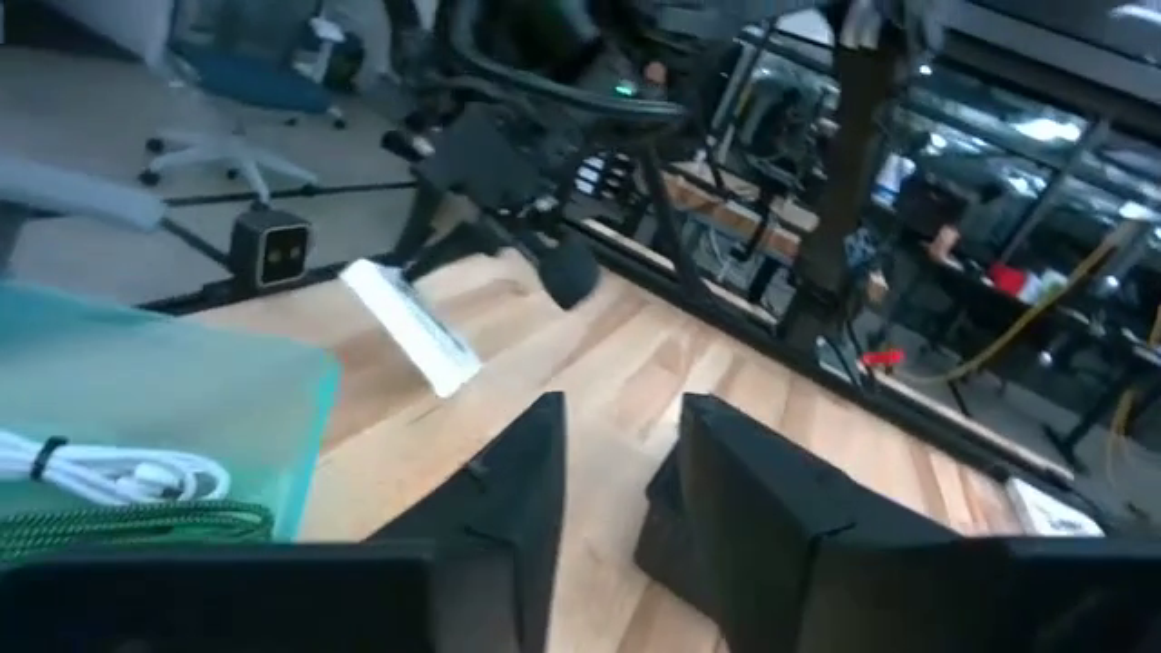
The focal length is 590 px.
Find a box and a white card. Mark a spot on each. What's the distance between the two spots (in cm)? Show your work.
Box: pixel (122, 378), depth: about 26.6 cm
White card: pixel (432, 345), depth: about 31.4 cm
Difference in the image plane: about 13.1 cm
Depth difference = 31.4 - 26.6 = 4.8 cm
Straight-line distance = sqrt(difference in the image plane^2 + depth difference^2) = sqrt(13.1^2 + 4.8^2) = 14.0 cm
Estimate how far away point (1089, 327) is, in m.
3.480
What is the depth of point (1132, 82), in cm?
319.2
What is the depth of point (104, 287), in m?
1.649
